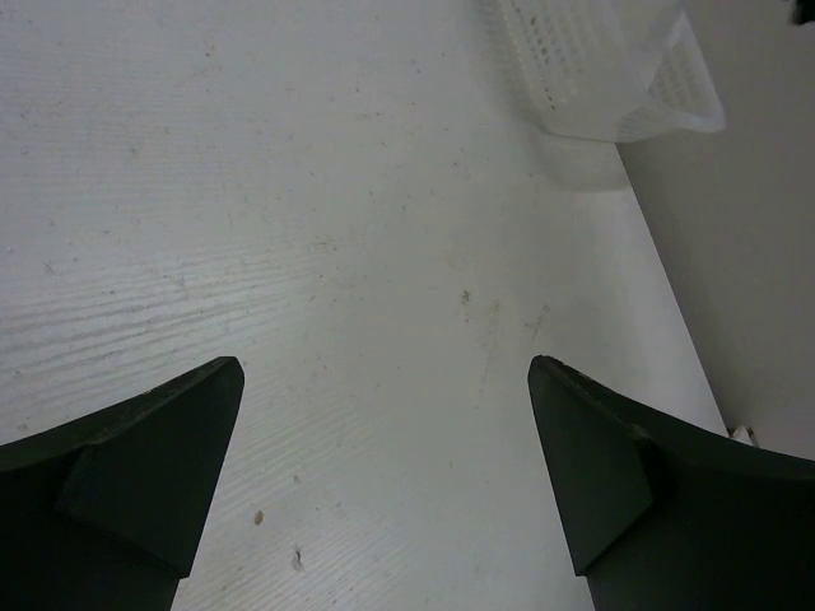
| the white basket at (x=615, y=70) offset from the gripper tips along pointing direction | 333 mm |
| the white basket L/R of the gripper | right |
